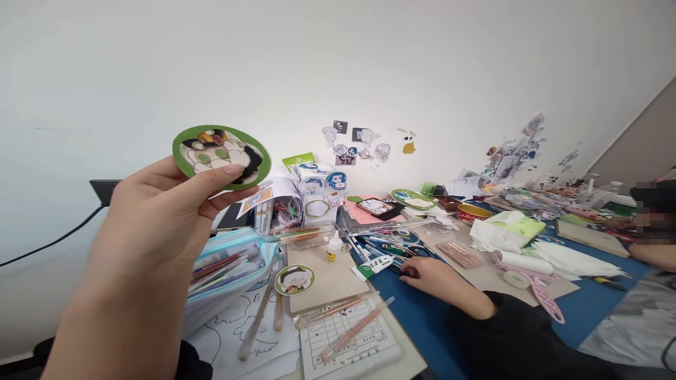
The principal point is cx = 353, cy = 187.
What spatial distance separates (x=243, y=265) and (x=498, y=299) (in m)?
0.42

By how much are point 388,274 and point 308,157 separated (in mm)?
480

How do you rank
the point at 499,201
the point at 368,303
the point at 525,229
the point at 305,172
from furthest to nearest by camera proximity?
the point at 499,201 → the point at 525,229 → the point at 305,172 → the point at 368,303

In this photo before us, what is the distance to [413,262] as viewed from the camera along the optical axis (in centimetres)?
32.4

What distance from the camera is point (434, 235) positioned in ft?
1.73

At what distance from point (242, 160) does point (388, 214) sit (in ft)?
1.46

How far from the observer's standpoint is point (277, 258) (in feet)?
1.19

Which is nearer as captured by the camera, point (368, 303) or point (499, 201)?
point (368, 303)

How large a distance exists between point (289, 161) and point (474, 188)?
1.07 metres

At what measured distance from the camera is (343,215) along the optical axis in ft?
1.66

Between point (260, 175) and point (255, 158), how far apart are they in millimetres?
20

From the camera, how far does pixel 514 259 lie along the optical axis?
1.329 feet

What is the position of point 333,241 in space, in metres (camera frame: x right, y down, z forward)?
(-0.039, 0.143, 0.334)

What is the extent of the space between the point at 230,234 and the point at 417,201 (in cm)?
57.8

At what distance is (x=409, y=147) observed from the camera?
0.70 m

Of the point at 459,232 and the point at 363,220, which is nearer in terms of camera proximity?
the point at 363,220

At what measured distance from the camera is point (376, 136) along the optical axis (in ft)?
2.04

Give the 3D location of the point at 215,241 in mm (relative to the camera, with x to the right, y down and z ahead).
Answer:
(-245, 129, 298)

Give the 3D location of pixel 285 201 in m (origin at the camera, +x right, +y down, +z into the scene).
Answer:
(-0.205, 0.057, 0.508)

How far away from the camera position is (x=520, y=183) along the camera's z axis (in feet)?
4.47

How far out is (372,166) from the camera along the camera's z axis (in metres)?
0.69

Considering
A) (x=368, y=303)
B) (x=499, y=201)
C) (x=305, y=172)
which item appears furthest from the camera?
(x=499, y=201)
